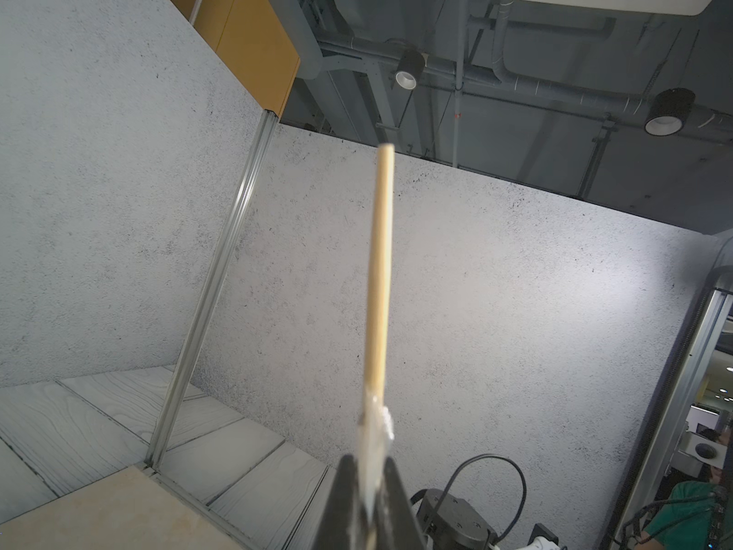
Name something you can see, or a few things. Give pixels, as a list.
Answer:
- packaging [375, 427]

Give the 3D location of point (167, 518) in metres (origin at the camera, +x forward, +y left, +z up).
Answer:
(0.640, 0.442, -0.504)

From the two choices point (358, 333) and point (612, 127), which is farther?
point (612, 127)

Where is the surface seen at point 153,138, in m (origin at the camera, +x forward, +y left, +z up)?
(0.585, 0.405, 0.241)

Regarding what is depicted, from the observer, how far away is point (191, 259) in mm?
765

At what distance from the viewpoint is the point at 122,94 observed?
51.8 centimetres

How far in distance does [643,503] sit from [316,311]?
2.370 ft

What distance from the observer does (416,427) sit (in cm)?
67.6

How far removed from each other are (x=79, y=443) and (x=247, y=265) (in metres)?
0.51

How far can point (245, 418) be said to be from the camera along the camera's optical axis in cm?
77.2

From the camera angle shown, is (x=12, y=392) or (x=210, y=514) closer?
(x=12, y=392)

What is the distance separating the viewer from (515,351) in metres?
0.65

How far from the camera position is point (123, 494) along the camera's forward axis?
0.64 m

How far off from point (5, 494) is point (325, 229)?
2.533 ft

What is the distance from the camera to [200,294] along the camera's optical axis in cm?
78.9

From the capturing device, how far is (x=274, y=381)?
0.78 m

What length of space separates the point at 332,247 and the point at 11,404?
2.142ft

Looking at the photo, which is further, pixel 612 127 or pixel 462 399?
pixel 612 127
